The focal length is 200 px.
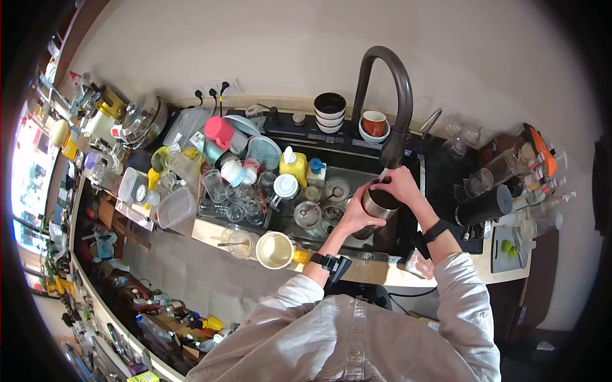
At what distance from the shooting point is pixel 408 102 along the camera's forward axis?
0.278 metres

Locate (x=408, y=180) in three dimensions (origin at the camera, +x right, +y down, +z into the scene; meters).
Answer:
(0.231, -0.013, 0.421)

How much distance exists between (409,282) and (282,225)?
51.1 cm

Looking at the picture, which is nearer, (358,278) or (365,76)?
(365,76)

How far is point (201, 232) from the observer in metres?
0.550

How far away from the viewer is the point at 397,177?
433 mm

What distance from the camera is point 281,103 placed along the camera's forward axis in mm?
683

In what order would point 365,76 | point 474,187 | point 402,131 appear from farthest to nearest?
1. point 474,187
2. point 365,76
3. point 402,131

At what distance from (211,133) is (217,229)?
0.300 meters

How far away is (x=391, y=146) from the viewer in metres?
0.362

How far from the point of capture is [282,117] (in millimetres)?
624

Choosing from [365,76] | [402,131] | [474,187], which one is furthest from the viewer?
[474,187]

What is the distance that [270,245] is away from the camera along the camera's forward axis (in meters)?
0.525

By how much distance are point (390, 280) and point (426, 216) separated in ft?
0.847

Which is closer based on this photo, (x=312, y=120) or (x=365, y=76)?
(x=365, y=76)

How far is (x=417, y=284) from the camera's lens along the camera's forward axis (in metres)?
0.478

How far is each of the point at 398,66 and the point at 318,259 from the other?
0.407 meters

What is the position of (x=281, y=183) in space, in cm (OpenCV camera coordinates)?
(-8.6, -0.6, 57.8)

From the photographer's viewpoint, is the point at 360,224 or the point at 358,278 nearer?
the point at 360,224

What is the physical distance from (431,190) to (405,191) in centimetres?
27.8

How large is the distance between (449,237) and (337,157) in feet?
2.071

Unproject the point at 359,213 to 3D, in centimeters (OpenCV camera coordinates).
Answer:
(11.8, 6.5, 45.4)

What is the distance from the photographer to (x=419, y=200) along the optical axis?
390 mm
